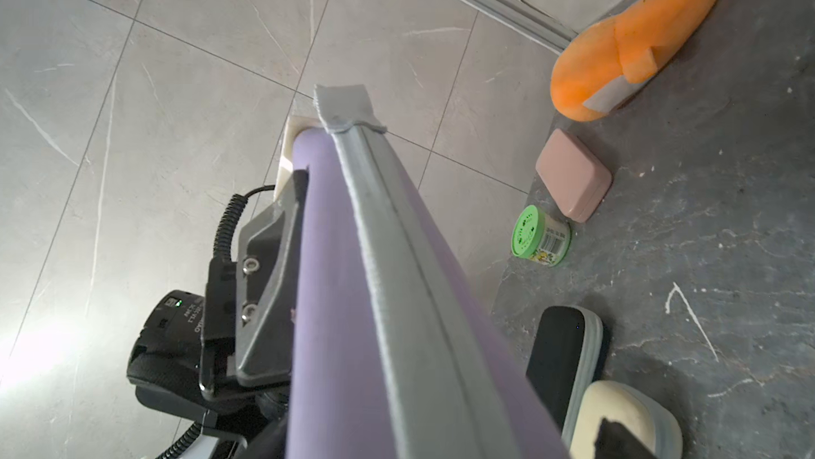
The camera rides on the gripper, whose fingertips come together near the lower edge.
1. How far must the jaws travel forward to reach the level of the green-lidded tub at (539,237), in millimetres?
Estimated 356mm.
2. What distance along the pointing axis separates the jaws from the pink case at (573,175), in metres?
About 0.392m.
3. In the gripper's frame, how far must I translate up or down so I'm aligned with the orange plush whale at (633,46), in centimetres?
The TCP, moving up or down in the gripper's own frame to center on the orange plush whale at (633,46), needs to go 6.4cm up.
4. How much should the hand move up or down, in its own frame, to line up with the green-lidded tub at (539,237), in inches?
The up/down offset of the green-lidded tub at (539,237) from the tool axis, in the gripper frame, is 5.6in down.
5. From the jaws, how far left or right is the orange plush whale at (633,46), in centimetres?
18.5cm to the right.
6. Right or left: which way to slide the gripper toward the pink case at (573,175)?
Should be right.
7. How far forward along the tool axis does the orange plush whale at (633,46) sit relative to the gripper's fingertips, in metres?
Roughly 0.365m.
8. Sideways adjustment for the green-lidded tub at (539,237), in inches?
Roughly 4.2in to the right for the green-lidded tub at (539,237).
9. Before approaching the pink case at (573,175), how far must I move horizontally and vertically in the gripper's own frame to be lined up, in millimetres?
The sideways and vertical offset from the gripper's axis to the pink case at (573,175) is 151mm to the right and 78mm down.
